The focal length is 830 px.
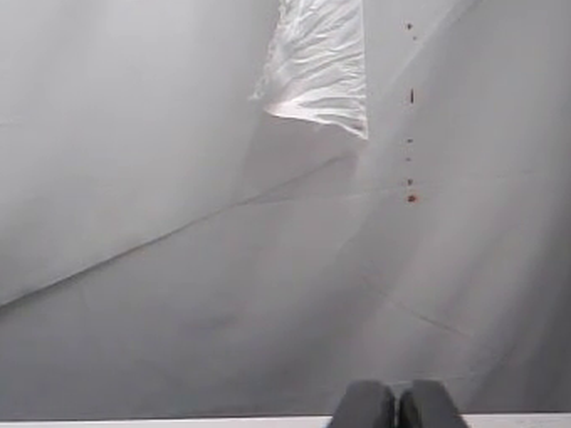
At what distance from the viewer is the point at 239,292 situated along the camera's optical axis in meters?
0.965

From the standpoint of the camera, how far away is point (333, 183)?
943 millimetres

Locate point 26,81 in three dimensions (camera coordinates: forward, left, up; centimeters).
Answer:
(90.7, 26.5, 13.6)

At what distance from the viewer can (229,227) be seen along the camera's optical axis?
37.32 inches

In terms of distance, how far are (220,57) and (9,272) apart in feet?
1.091

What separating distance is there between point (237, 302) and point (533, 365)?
0.368 m

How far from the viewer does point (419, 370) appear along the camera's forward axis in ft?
3.235

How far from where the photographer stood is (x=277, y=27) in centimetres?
85.3

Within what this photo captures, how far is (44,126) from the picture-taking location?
0.918 m

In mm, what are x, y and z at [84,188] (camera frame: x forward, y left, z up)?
(933, 214, 26)

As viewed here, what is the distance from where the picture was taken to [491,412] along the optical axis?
3.267 ft

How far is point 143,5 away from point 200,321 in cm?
35.0

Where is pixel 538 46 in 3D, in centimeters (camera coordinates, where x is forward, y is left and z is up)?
(91.2, -28.2, 18.9)

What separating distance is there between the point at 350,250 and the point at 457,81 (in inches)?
9.00

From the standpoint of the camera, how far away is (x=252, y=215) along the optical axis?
94.6 cm

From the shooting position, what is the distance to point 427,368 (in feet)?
3.233

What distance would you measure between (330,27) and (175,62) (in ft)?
0.548

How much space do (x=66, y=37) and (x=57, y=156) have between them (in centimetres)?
12.4
